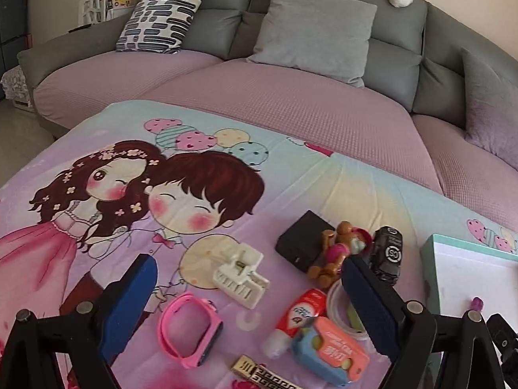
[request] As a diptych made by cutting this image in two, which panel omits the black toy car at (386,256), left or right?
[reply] left
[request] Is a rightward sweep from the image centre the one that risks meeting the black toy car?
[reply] yes
